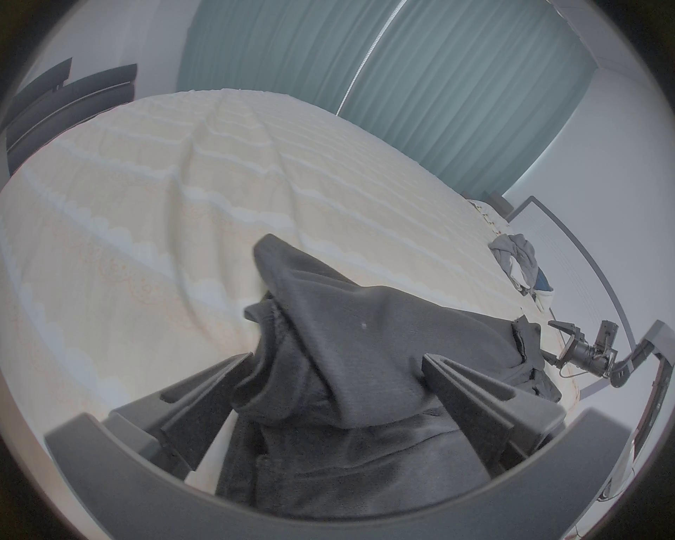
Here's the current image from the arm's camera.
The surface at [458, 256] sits 0.31 metres from the camera.
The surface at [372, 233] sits 0.21 metres from the camera.
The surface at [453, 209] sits 0.59 metres from the camera.
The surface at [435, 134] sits 1.14 metres from the camera.
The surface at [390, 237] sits 0.22 metres from the camera.
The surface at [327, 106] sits 1.10 metres from the camera.
